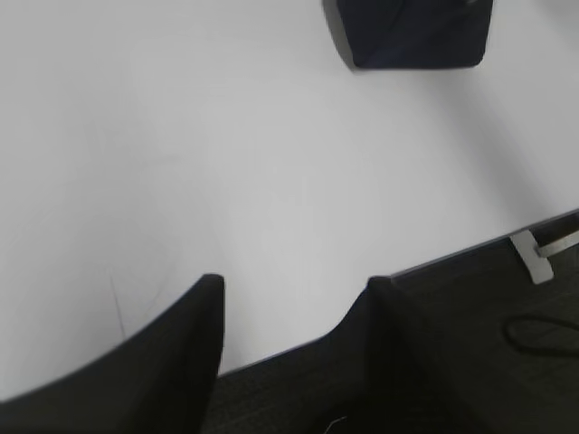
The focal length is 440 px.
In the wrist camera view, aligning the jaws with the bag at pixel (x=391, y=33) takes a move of 0.092 m right and 0.069 m up.
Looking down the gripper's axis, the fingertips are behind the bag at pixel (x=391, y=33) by 0.352 m.
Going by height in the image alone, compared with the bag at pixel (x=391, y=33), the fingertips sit lower.
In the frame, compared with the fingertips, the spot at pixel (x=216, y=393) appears lower.
